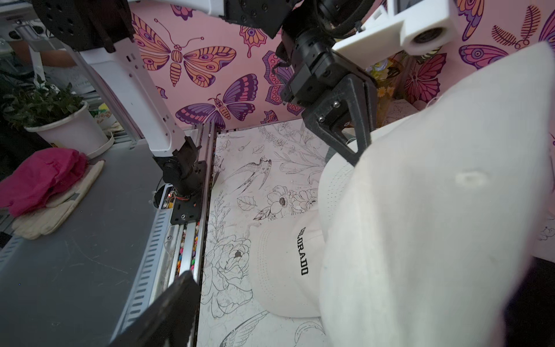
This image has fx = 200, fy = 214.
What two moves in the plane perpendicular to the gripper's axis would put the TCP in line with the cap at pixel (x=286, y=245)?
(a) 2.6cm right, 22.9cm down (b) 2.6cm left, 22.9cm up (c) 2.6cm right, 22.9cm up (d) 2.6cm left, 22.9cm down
(a) 2.6cm right, 22.9cm down

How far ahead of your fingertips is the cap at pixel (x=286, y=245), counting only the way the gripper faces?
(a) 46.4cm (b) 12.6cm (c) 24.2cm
(c) 24.2cm

